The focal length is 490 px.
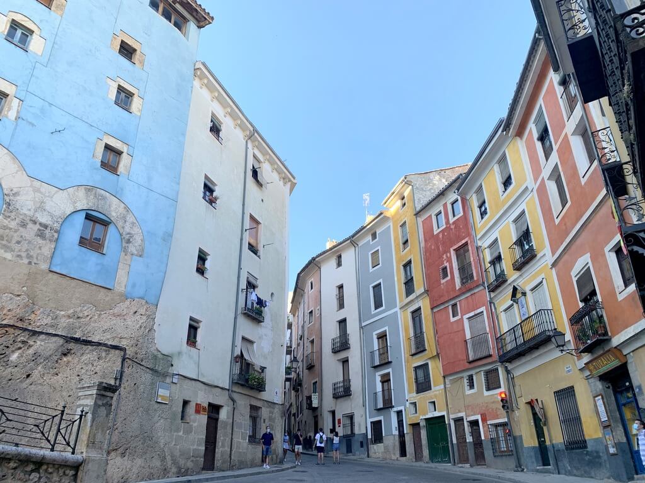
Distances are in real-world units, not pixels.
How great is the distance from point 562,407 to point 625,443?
10.7 feet

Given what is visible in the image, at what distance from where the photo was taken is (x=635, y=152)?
29.5 ft

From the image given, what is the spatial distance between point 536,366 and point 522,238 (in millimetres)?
4854

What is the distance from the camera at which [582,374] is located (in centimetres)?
1459

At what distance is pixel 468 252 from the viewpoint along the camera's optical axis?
23.8 m

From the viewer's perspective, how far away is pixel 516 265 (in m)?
18.8

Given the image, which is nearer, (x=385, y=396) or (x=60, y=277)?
(x=60, y=277)

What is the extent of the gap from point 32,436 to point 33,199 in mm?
6791

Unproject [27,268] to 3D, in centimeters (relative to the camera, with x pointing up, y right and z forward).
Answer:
(-77, -849, 1396)

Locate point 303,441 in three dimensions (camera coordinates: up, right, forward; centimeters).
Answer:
(-1646, -158, 3981)

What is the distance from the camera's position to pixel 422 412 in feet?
83.7

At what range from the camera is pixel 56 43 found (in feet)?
56.4

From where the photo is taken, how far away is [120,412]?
14289 millimetres

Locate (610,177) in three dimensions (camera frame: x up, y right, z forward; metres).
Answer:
(1.45, 6.47, 10.90)

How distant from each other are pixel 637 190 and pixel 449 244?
14312 mm

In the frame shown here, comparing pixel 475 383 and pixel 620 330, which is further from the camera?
pixel 475 383

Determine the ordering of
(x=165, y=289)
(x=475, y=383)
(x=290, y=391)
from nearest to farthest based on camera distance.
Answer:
(x=165, y=289)
(x=475, y=383)
(x=290, y=391)

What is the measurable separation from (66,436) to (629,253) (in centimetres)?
1401

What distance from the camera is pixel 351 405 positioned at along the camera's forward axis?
31703 mm

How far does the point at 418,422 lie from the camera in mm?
25812

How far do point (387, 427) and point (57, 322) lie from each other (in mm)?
19937

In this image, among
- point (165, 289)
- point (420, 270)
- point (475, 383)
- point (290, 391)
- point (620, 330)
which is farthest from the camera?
point (290, 391)

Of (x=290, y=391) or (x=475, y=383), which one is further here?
(x=290, y=391)
